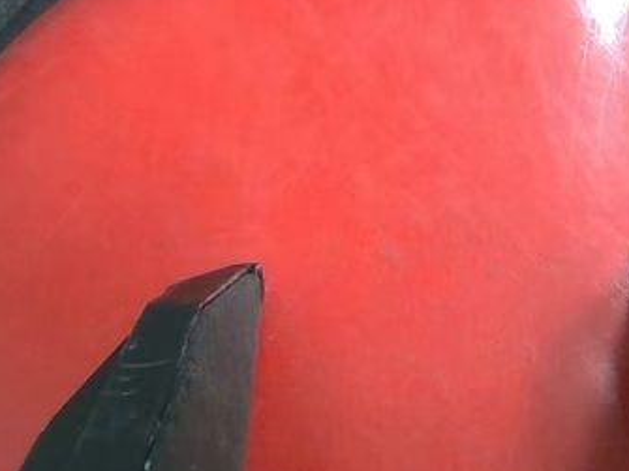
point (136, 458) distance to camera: 6.4 centimeters
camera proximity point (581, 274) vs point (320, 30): Point (581, 274)
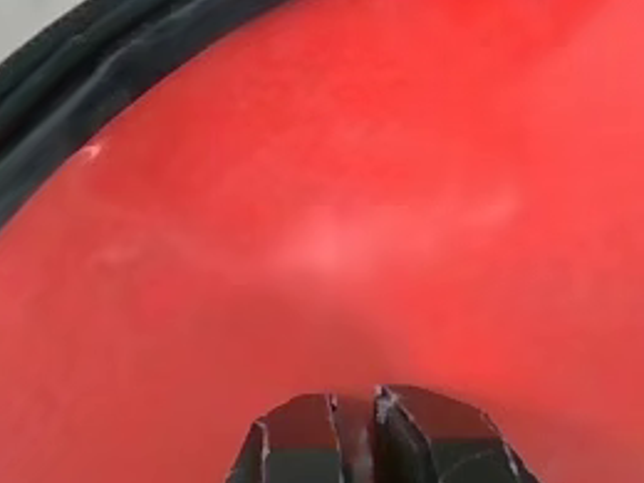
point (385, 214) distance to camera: 11.4 centimeters
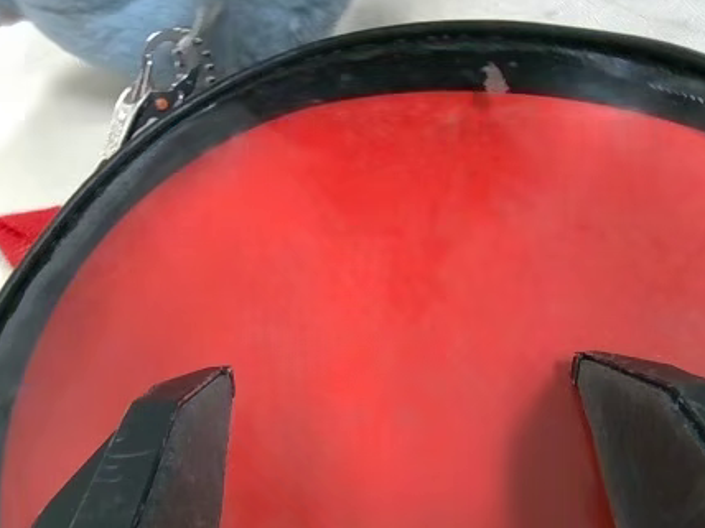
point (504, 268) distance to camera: 12.3 centimeters
